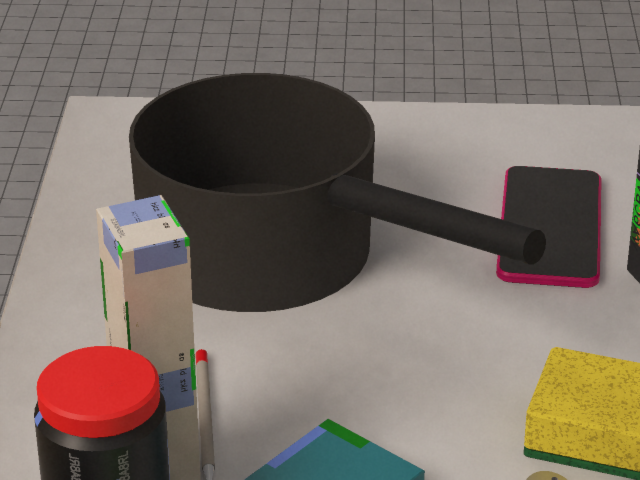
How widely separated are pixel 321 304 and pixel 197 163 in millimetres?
170

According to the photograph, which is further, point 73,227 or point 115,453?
point 73,227

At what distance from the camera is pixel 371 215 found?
1247mm

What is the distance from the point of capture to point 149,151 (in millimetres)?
1363

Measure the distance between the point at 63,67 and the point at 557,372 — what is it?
8.108 ft

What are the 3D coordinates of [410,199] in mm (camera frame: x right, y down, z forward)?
(58, -26, 1222)

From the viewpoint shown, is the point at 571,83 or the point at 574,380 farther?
the point at 571,83

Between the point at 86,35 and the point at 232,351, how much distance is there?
2.464 meters

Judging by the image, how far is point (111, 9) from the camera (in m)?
3.746

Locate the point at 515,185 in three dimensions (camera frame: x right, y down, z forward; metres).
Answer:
(0.146, -0.041, 1.424)

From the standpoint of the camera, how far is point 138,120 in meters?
1.334

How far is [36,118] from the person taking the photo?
11.104 feet

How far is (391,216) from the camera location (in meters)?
1.230

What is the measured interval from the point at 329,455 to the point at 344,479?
2.3 cm

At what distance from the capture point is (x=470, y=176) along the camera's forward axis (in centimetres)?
145.1

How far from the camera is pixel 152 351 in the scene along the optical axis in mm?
1072

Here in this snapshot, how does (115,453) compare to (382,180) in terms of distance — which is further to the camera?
(382,180)
